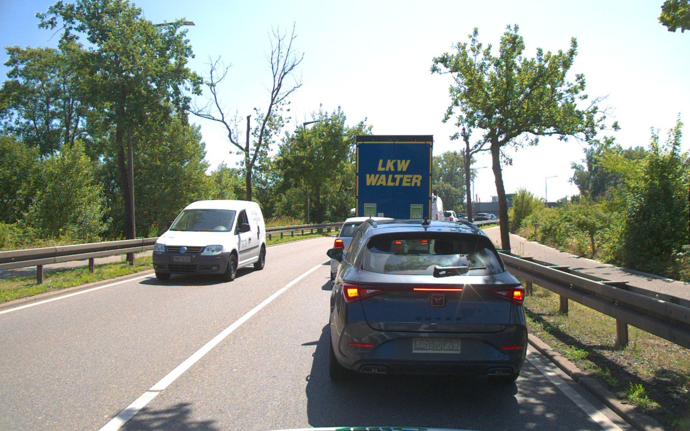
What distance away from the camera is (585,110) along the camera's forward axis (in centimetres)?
1593

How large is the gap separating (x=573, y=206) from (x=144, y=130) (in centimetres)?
2031

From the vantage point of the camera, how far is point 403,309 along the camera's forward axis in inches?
175

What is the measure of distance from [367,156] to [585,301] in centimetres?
1329

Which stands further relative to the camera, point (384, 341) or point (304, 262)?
point (304, 262)

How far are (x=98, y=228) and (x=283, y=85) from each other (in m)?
10.8

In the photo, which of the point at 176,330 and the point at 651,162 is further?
the point at 651,162

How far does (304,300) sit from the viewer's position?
34.0 ft

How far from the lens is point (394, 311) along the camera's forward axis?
4.48 meters

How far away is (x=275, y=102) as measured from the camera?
29.4 m

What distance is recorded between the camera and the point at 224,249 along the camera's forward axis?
13.3 metres

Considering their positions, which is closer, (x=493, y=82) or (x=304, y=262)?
(x=493, y=82)

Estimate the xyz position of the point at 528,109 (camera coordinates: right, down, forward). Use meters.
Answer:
(4.65, -2.55, 15.17)

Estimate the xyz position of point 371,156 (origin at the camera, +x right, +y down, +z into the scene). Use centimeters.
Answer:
(70, -176, 1946)

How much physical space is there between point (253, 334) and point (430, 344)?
3.72 m

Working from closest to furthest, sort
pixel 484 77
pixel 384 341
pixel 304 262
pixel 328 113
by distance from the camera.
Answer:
pixel 384 341 → pixel 484 77 → pixel 304 262 → pixel 328 113

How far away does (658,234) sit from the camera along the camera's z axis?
44.0 feet

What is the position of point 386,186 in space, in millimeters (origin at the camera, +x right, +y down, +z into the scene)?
(1196, -827, 19406)

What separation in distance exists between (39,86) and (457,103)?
37.9m

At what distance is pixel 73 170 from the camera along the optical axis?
25529mm

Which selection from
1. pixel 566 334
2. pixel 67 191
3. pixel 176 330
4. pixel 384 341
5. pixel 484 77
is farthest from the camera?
pixel 67 191

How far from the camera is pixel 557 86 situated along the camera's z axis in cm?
1704

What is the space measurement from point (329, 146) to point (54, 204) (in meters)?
18.4
